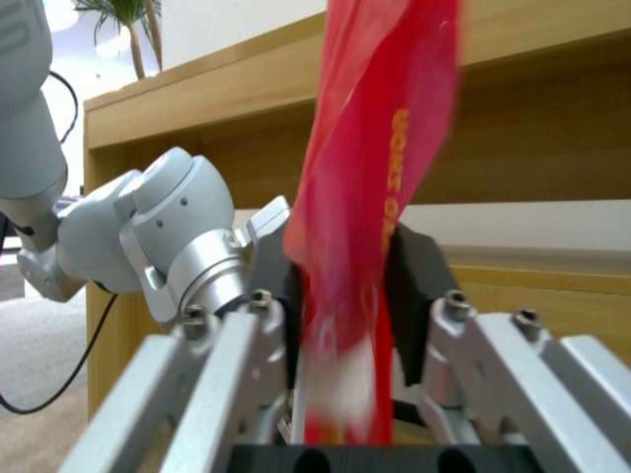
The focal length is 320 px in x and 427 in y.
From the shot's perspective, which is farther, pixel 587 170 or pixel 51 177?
pixel 587 170

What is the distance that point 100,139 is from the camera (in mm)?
813

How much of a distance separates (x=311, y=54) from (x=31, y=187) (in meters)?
0.38

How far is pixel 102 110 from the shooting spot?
2.622 ft

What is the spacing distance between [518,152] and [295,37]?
43.7 centimetres

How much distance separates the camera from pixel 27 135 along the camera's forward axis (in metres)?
0.35

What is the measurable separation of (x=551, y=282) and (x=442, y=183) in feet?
0.97

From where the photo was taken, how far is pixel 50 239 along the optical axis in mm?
443

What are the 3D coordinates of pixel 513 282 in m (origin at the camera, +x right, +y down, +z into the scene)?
(0.252, 0.043, 0.406)

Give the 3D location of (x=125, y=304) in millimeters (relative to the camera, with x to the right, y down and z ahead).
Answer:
(-562, 148, 941)

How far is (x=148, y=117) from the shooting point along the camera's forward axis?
704 mm

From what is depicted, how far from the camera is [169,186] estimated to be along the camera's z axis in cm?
28.5

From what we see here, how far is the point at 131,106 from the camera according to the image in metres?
0.73

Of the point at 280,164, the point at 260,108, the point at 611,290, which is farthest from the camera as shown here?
the point at 280,164

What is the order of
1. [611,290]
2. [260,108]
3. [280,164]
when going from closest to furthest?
[611,290] → [260,108] → [280,164]

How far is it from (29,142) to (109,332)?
0.68 metres

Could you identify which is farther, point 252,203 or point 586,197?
point 252,203

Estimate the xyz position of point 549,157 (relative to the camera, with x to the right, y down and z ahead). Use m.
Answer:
(0.423, -0.109, 0.576)

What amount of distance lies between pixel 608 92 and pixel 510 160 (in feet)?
0.50

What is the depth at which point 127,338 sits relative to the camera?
94.9 cm

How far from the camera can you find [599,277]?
0.36m

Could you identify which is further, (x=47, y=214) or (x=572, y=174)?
(x=572, y=174)

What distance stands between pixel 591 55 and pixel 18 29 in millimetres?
614
